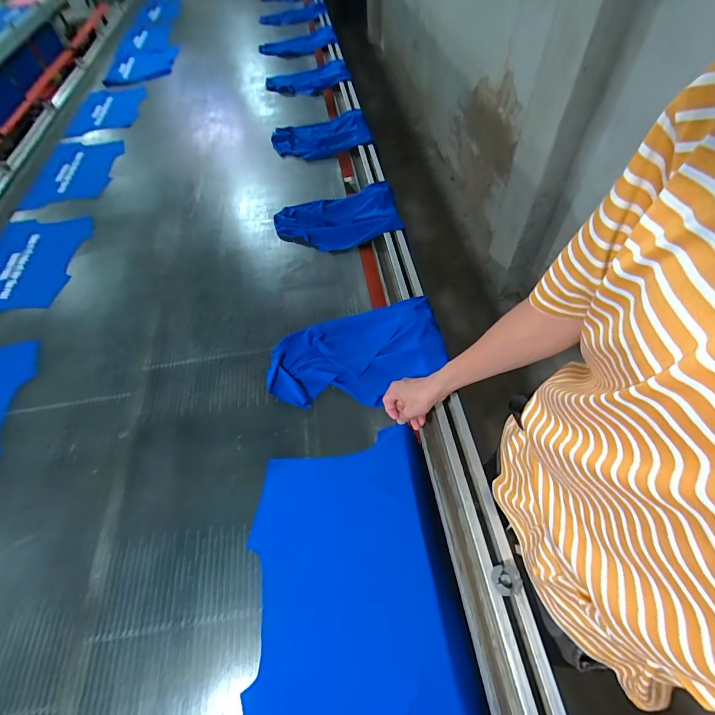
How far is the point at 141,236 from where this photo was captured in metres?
1.087

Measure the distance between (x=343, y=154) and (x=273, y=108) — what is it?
1.510 feet

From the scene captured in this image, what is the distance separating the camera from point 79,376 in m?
0.838

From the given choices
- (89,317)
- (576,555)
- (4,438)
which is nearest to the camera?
(576,555)

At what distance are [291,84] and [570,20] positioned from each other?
39.12 inches

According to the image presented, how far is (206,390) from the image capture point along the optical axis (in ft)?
2.608

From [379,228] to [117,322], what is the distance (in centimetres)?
73.1

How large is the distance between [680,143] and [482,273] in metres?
1.618

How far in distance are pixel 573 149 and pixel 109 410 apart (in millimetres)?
1662

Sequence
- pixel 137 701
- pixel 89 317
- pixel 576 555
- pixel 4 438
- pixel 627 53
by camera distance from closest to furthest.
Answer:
pixel 576 555, pixel 137 701, pixel 4 438, pixel 89 317, pixel 627 53

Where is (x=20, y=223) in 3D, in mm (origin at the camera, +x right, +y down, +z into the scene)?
(-1056, -420, 1159)

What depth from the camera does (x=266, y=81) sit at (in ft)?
5.048

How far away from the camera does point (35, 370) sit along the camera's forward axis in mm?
864

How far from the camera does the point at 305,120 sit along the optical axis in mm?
1381

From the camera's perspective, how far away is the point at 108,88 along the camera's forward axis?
1658mm

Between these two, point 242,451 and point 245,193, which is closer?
point 242,451

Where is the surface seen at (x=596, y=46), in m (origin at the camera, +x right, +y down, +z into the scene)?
(0.721, -0.936, 1.115)

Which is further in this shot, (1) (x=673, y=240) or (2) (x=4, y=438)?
(2) (x=4, y=438)

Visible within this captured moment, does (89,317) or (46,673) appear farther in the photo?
(89,317)

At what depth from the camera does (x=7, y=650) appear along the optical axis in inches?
22.39

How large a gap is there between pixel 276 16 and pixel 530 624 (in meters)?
2.491

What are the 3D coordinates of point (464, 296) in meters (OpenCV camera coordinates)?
(0.538, -0.307, 1.859)

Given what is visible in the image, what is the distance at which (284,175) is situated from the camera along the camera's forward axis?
122.7 centimetres
